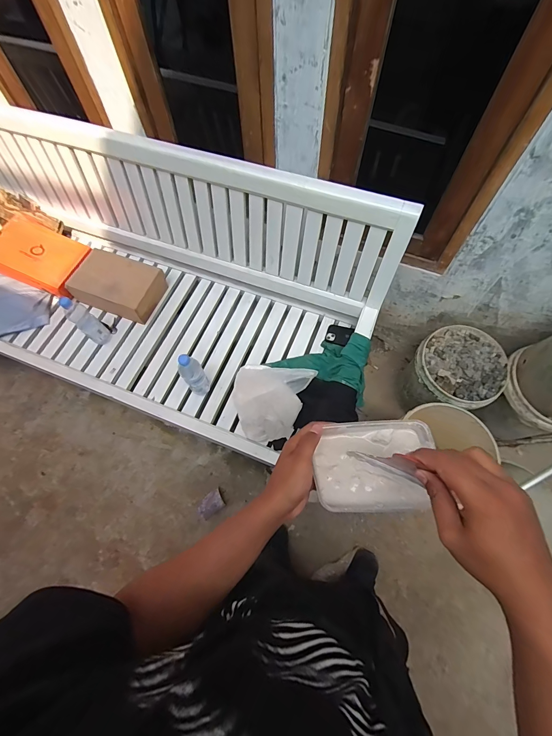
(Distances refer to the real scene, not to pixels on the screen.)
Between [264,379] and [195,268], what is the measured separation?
639 millimetres

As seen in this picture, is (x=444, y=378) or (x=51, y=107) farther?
(x=51, y=107)

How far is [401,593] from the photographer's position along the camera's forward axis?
4.100 feet

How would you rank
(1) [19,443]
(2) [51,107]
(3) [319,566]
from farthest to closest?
1. (2) [51,107]
2. (1) [19,443]
3. (3) [319,566]

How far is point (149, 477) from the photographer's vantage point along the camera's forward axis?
4.692ft

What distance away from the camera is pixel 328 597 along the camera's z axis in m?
0.481

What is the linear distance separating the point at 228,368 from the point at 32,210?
116.5 centimetres

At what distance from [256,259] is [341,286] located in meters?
0.322

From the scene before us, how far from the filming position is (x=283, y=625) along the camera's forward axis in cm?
34.4

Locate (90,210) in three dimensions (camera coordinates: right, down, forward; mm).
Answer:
(-783, -665, 1353)

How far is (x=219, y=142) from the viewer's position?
1331 millimetres

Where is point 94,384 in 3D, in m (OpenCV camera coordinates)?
(-0.666, 0.060, 1.176)

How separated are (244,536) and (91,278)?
135.5cm

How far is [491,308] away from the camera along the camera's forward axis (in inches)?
47.58

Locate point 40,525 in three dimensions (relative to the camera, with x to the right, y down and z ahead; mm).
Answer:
(-1004, 672, 1370)

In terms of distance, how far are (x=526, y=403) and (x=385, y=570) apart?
830 millimetres

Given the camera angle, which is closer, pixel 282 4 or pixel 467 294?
pixel 282 4

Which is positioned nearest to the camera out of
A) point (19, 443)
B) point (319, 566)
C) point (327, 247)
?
point (327, 247)

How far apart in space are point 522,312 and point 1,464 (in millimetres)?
2226

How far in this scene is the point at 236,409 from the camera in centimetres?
109.6

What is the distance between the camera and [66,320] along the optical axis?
51.59 inches

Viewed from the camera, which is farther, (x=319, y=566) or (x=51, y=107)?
(x=51, y=107)

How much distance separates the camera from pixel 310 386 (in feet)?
3.360
